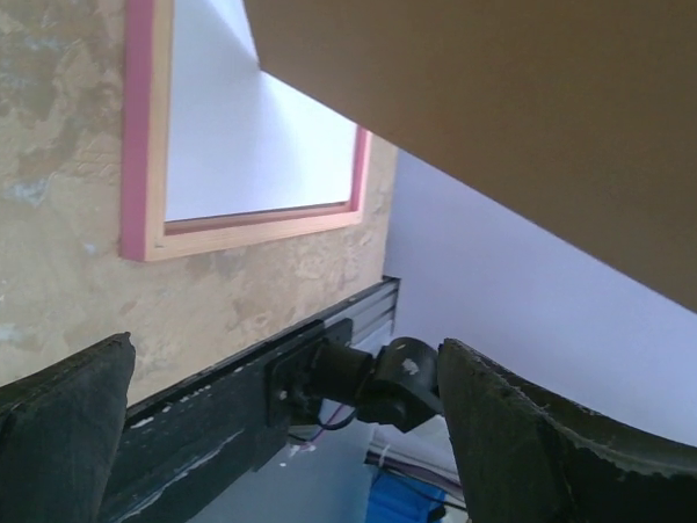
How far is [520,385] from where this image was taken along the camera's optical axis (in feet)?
0.347

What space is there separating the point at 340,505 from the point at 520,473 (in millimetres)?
758

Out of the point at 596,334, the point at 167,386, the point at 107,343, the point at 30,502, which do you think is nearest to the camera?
the point at 30,502

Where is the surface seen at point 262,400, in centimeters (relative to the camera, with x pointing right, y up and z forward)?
(-8.5, -13.6, 48.2)

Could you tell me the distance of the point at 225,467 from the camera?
43.7 cm

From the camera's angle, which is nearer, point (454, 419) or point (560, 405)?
point (560, 405)

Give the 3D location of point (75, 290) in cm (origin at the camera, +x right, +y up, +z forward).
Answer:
(-14.9, -1.6, 26.0)

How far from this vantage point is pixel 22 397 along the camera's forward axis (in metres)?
0.088

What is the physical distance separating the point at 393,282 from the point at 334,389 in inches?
12.96

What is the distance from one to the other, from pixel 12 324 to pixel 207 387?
0.620 feet

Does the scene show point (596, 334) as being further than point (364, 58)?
Yes

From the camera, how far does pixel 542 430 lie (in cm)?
8.5

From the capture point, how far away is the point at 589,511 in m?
0.071

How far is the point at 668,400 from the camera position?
0.696m

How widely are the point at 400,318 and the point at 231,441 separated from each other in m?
0.453

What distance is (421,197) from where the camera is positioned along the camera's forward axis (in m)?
0.794

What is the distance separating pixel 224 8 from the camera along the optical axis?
0.331 meters

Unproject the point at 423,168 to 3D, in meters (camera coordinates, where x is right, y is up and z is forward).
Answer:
(0.115, 0.144, 0.784)

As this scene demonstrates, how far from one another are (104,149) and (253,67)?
0.498ft

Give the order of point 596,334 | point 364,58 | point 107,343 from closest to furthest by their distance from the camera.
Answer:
point 107,343, point 364,58, point 596,334

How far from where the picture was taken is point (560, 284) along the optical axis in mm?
730

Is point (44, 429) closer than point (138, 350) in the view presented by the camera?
Yes

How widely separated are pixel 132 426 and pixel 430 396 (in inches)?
10.75
